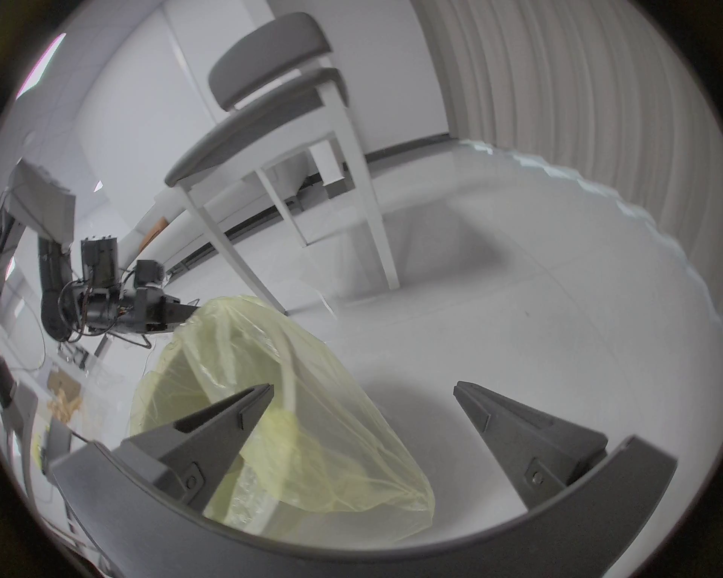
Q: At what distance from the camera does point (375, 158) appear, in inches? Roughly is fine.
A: Approx. 67 inches.
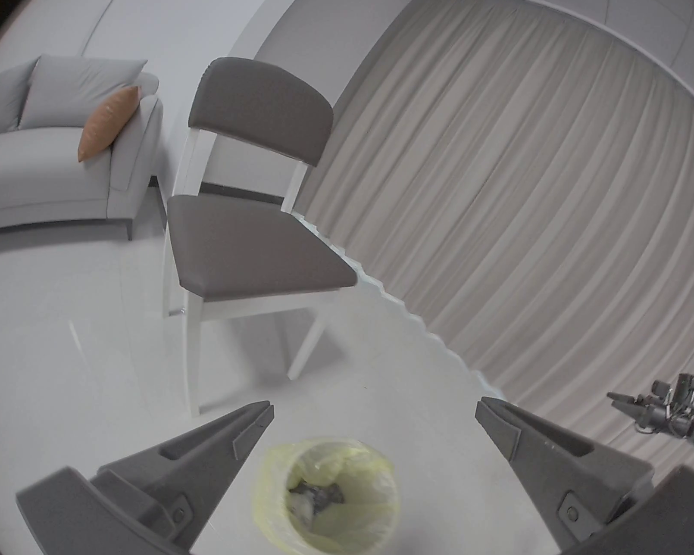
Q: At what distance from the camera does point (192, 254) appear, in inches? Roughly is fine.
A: Approx. 12 inches.
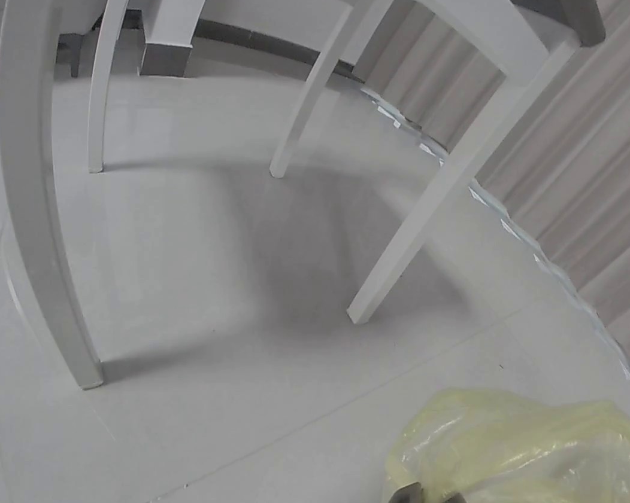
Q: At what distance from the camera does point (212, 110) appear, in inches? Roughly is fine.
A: Approx. 32 inches.
